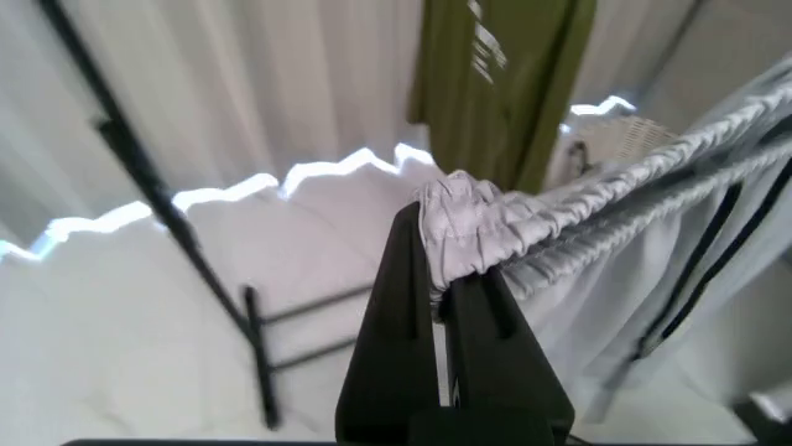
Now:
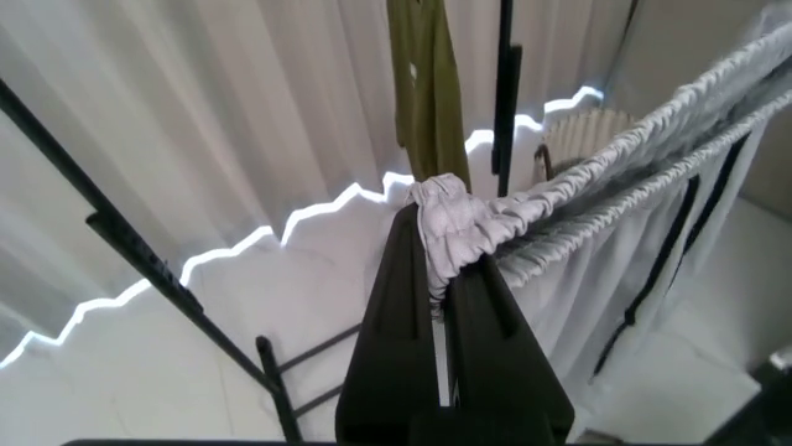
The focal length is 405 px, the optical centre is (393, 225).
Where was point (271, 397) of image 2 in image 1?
[251, 350]
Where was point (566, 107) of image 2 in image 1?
[593, 113]
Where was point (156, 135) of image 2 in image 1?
[173, 57]
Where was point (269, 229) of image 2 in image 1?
[272, 180]
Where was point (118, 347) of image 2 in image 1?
[98, 272]
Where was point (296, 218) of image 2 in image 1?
[301, 173]
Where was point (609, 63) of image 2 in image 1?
[648, 75]
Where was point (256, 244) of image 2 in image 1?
[257, 193]
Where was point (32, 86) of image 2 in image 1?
out of view
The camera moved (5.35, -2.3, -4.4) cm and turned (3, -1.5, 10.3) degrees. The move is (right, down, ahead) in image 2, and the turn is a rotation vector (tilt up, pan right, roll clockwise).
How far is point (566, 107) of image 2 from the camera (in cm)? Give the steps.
Match in image 1: (593, 113)
Lens distortion: small
With the camera's turn undone = (593, 113) rotated by (-3, 1.5, -10.3) degrees = (582, 100)
Shift in x = 582 - 566 = 16 px
Pixels from centre = 582 - 393 = 189 px
Depth = (focal length · move right - pixels from centre · move ahead) / shift = (405 · 5.35 - 189 · (-4.4)) / 16 = (2166.75 - (-831.6)) / 16 = 2998.35 / 16 = 187.4 cm
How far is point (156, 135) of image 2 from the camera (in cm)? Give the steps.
Match in image 1: (173, 57)
Lens distortion: small
With the camera's turn undone = (173, 57) rotated by (-3, 1.5, -10.3) degrees = (167, 123)
Shift in y = 123 - 135 = -12 px
Pixels from centre = 123 - 225 = -102 px
Depth = (focal length · move down - pixels from centre · move ahead) / shift = (405 · (-2.3) - (-102) · (-4.4)) / (-12) = (-931.5 - 448.8) / (-12) = -1380.3 / (-12) = 115.0 cm
